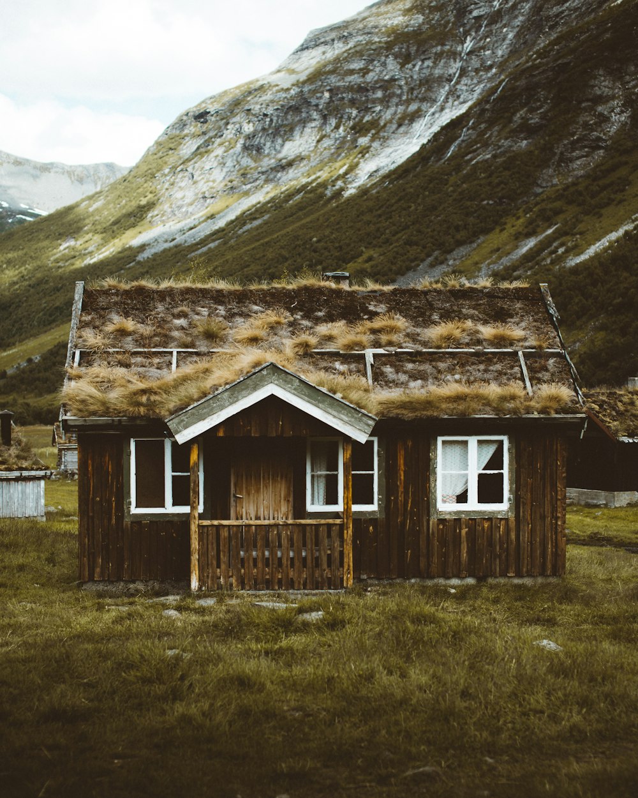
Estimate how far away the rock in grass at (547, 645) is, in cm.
939.8
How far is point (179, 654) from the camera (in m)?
8.742
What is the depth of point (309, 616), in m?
10.750
